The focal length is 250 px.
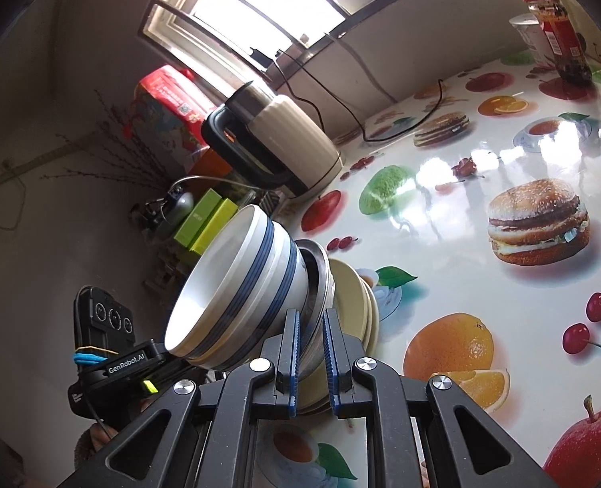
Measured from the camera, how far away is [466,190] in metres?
0.193

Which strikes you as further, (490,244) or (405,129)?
(405,129)

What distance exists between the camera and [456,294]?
0.489 feet

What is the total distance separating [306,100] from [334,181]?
0.939 ft

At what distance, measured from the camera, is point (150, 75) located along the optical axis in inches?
18.28

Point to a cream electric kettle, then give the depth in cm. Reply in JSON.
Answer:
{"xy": [274, 144], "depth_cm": 39.2}

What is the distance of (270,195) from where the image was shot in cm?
58.3

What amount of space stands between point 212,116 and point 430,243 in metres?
0.349

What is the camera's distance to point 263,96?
370mm

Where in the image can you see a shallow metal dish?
[320, 284]

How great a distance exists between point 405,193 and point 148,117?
71.0 cm

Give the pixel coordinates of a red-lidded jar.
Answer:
[562,36]

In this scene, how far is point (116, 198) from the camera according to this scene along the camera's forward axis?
882 millimetres

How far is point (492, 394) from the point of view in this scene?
88mm

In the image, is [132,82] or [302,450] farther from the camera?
[132,82]

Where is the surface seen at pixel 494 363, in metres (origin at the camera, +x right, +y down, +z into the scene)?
(0.116, 0.071, 0.099)

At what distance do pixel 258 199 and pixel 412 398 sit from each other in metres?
0.585

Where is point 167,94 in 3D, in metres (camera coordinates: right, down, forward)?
(-0.363, -0.411, 0.507)

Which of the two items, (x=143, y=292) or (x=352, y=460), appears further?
(x=143, y=292)

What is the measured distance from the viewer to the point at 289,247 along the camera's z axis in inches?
5.46
